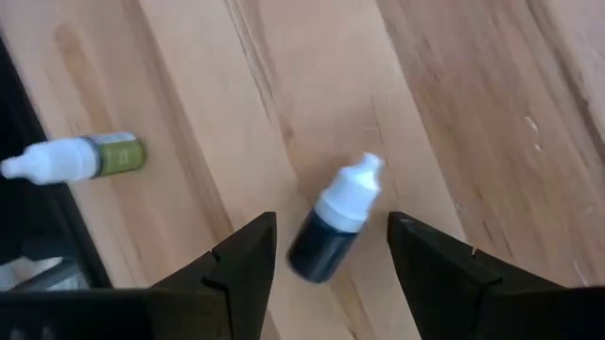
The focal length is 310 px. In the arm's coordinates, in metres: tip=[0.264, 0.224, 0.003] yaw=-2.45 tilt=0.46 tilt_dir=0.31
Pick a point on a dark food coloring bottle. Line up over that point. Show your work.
Dark food coloring bottle: at (333, 225)
Spot straight below the gripper: (335, 221)
Error right in the image ≈ 0.001 m
Error up in the image ≈ 0.002 m
Image right, in the arm's axes = (cos(yaw), sin(yaw)) = (cos(-2.45), sin(-2.45)) = (-0.770, -0.638)
Image up, in the arm's axes = (-sin(yaw), cos(yaw)) = (0.638, -0.770)
Move = error right · image right + error up · image up = 0.001 · (-0.770, -0.638) + 0.002 · (0.638, -0.770) = (0.001, -0.002) m
New position = tip + move = (0.264, 0.224) + (0.001, -0.002) = (0.265, 0.222) m
Distance to move = √(0.001² + (-0.002)²) = 0.002 m
Lined up to begin with (within 0.02 m)? 0.002 < 0.02, so yes
